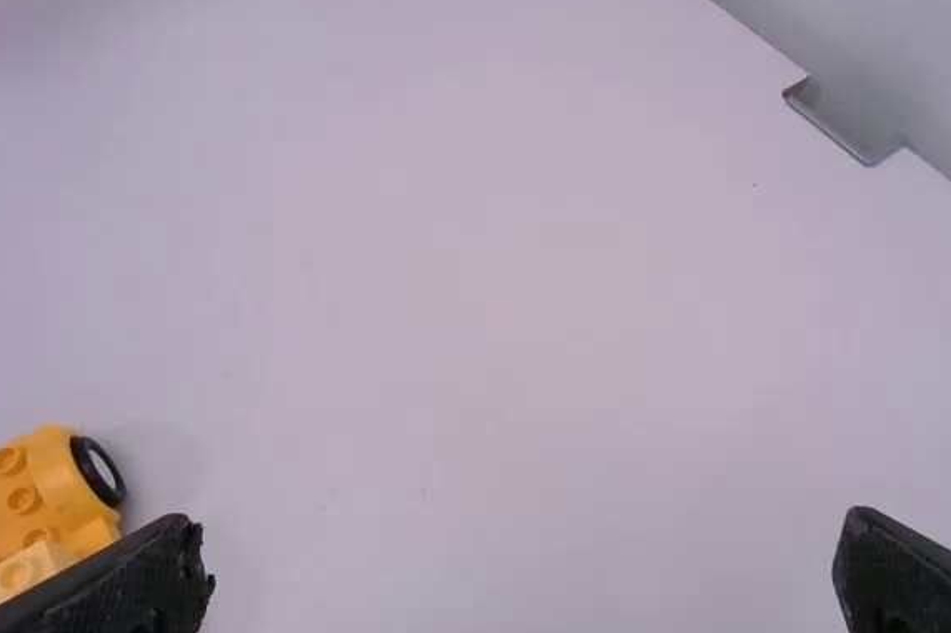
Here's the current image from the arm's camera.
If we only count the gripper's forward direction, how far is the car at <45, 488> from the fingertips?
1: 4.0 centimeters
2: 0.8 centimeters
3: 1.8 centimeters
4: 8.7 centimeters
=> 4
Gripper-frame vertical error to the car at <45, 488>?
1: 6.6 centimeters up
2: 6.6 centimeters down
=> 2
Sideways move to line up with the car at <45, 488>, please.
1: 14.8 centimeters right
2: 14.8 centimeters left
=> 2
